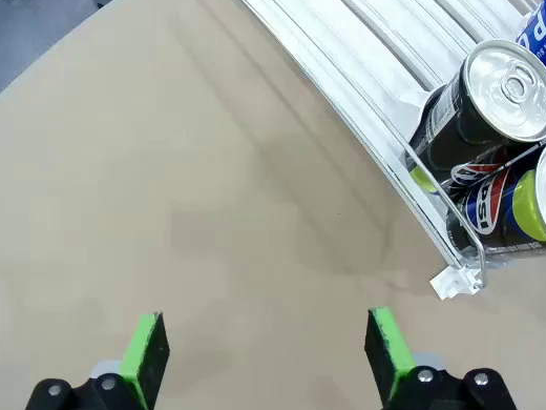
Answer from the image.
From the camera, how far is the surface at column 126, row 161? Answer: approximately 28.6 cm
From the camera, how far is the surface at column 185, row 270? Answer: approximately 26.7 cm
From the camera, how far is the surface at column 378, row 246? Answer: approximately 25.6 cm
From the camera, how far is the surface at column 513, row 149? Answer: approximately 14.8 cm
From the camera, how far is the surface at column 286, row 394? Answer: approximately 24.6 cm
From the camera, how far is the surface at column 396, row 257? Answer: approximately 25.4 cm
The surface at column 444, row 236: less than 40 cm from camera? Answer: yes
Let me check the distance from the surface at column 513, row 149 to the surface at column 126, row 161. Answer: approximately 26.8 cm
